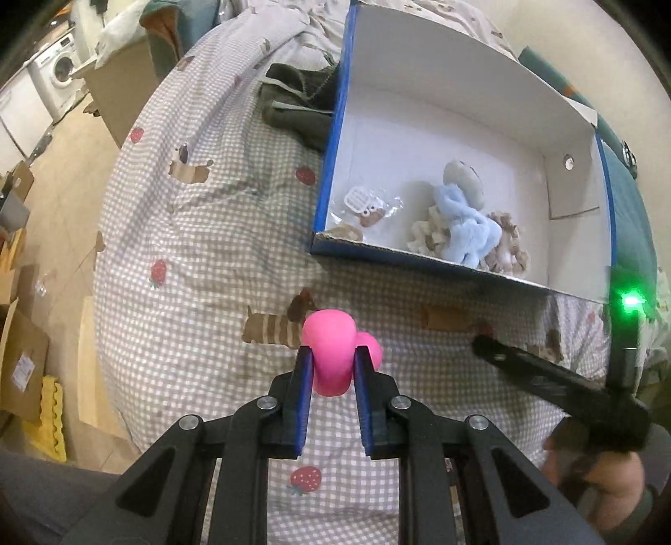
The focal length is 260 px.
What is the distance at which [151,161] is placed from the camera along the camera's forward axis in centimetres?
21.1

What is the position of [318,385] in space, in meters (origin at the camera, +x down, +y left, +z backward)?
(0.050, 0.007, -0.121)

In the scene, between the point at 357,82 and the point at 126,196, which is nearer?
the point at 126,196

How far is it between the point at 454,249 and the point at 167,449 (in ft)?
0.721

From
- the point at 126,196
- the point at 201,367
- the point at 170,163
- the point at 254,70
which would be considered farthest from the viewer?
the point at 254,70

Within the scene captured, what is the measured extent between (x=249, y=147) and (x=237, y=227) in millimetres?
110

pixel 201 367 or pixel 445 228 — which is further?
pixel 445 228

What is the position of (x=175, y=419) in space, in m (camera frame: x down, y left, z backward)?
(0.101, 0.118, -0.148)

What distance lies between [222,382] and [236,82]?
376mm

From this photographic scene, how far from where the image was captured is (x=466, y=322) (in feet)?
0.772

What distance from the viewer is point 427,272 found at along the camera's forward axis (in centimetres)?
24.1

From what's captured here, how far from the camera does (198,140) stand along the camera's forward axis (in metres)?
0.241

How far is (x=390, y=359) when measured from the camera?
0.210 meters

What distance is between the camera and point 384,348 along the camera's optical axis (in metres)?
0.213

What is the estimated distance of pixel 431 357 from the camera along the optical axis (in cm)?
21.7

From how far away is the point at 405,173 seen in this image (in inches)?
9.79

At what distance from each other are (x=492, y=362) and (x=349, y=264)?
0.149m

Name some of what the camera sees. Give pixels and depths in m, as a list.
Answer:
- pink soft toy (331, 352): 0.114 m
- box (462, 269): 0.146 m
- checked bedspread (202, 234): 0.217 m
